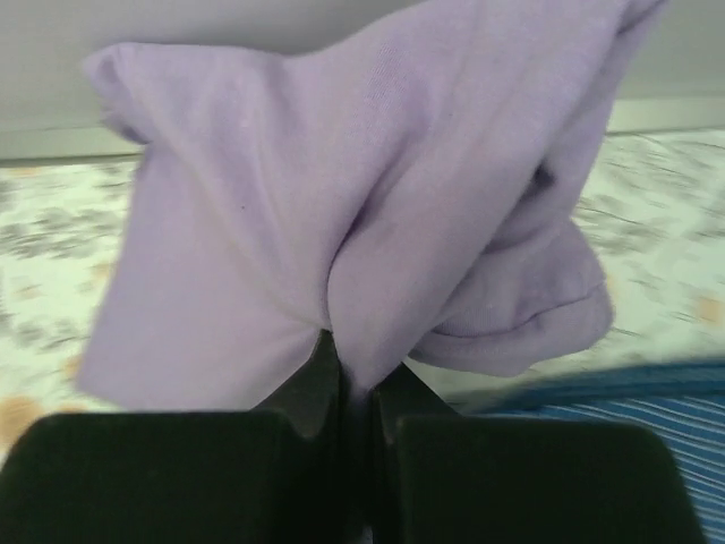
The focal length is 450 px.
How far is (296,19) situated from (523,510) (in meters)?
0.203

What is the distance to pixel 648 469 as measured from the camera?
3.1cm

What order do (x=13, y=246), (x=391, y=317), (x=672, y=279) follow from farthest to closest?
1. (x=13, y=246)
2. (x=672, y=279)
3. (x=391, y=317)

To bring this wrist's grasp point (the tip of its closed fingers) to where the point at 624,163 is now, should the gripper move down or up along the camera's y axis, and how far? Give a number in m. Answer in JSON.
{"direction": "up", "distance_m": 0.085}

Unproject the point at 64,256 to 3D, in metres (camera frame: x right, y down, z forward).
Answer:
(-0.208, -0.014, 0.307)

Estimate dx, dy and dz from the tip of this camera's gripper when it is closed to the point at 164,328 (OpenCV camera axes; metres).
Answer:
(-0.115, 0.011, 0.110)

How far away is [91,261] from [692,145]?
1.261ft

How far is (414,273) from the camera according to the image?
4.06 inches

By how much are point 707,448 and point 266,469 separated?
253mm

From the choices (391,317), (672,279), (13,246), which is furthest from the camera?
(13,246)

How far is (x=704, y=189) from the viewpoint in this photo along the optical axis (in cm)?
24.9

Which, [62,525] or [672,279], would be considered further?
[672,279]

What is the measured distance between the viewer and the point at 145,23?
187mm

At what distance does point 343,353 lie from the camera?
0.107m

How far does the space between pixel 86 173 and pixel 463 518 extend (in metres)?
0.354

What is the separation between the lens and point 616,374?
0.245 meters

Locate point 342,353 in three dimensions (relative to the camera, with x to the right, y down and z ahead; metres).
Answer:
(-0.005, 0.019, 0.110)

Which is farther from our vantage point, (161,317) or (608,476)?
(161,317)

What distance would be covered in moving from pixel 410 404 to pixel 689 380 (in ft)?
0.691

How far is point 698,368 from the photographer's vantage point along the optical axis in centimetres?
22.9

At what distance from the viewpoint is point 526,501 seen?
30mm

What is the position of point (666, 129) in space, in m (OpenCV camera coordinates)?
(0.176, -0.085, 0.255)

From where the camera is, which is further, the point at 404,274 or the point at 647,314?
the point at 647,314

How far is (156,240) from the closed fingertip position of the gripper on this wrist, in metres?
0.176

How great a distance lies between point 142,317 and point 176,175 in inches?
3.54

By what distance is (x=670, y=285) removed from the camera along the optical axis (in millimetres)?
249

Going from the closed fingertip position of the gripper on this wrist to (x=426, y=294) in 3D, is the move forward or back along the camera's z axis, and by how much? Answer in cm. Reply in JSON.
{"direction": "back", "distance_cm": 4.7}
